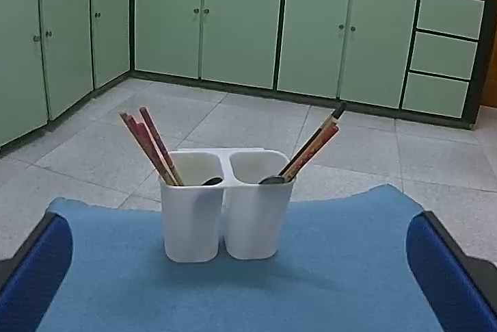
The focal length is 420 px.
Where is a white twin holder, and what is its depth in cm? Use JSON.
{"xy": [243, 209], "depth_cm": 46.7}
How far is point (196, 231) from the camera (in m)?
0.47
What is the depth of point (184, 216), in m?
0.45
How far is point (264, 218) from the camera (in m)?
0.47
